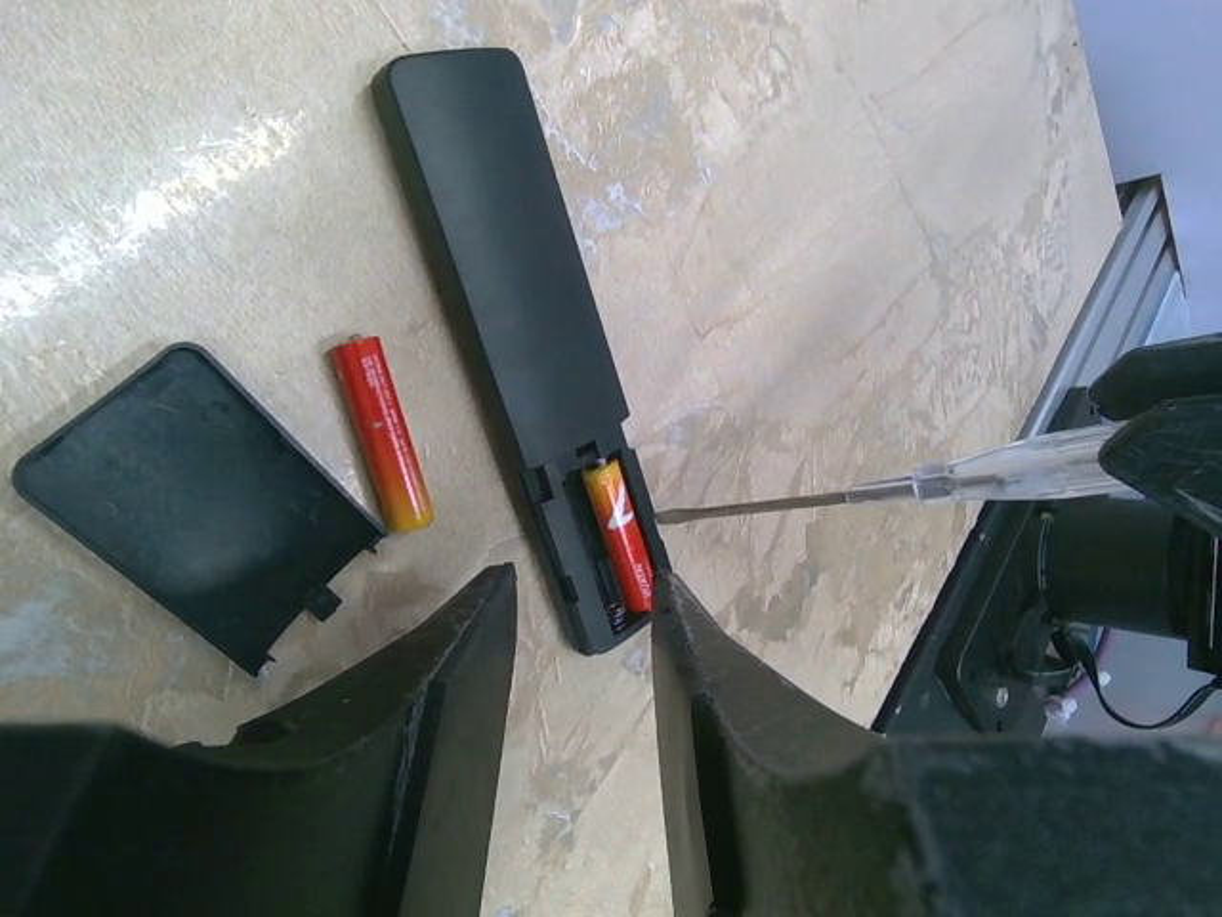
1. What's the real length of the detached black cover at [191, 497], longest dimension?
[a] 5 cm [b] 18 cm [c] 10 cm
a
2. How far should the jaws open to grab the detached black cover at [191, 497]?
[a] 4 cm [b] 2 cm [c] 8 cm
a
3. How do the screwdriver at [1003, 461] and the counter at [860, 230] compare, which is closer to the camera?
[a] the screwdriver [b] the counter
a
